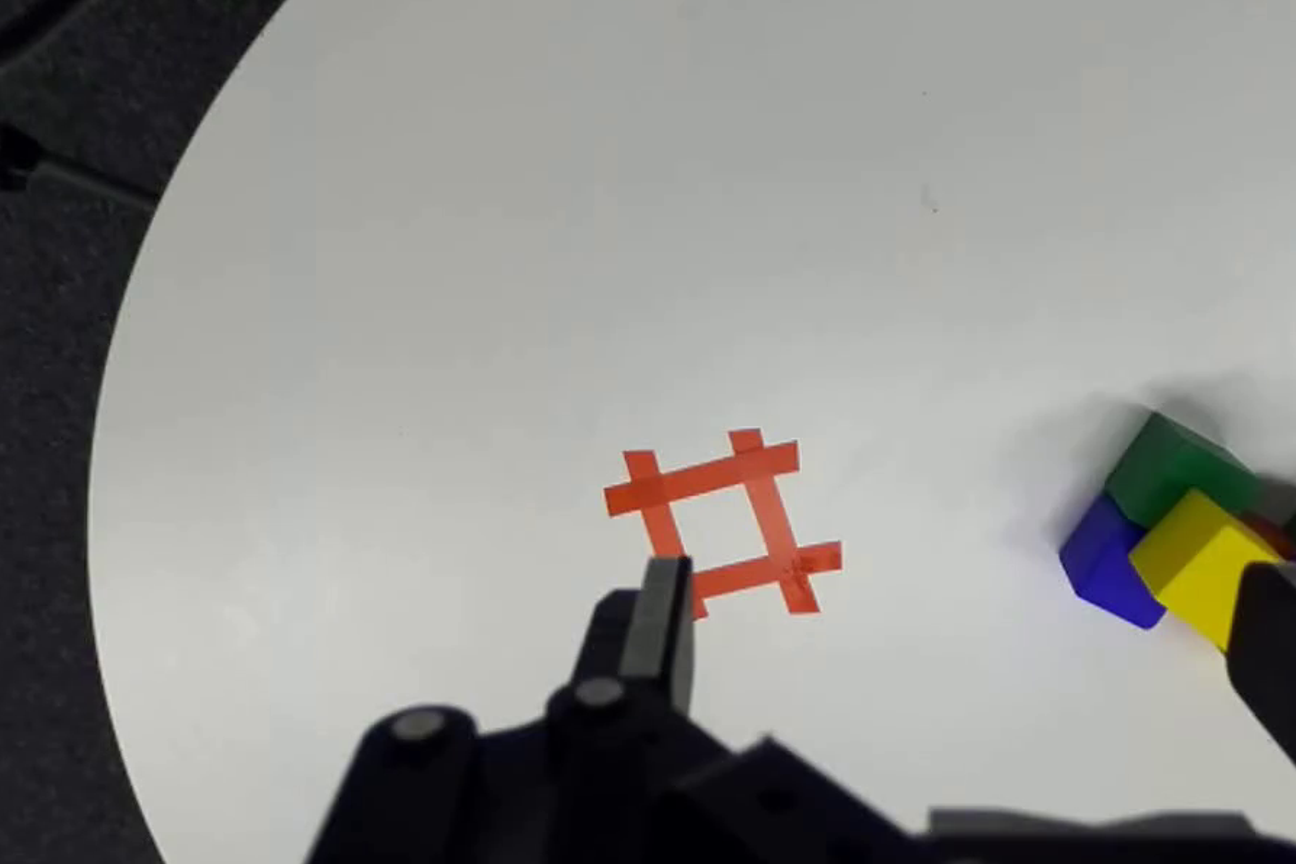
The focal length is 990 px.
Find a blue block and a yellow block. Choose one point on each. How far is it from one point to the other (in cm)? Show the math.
Blue block: pixel (1099, 568), depth ≈ 52.6 cm
Yellow block: pixel (1195, 554), depth ≈ 46.7 cm
Difference across the image ≈ 2.8 cm
Depth difference = 52.6 - 46.7 = 5.9 cm
Distance = sqrt(difference across the image^2 + depth difference^2) = sqrt(2.8^2 + 5.9^2) = 6.5 cm
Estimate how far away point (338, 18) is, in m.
0.510
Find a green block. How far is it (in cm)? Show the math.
Position in the image: (1169, 463)
Edge pixels: (1161, 518), (1211, 443)
Size in pixels = sqrt((1211 - 1161)^2 + (518 - 443)^2) = 90 px
Real size ≈ 4.5 cm
Depth = focal length * real size / size in pixels = 990 * 4.5 / 90 = 49.5 cm
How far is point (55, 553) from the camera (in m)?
1.543
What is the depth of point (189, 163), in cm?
53.9
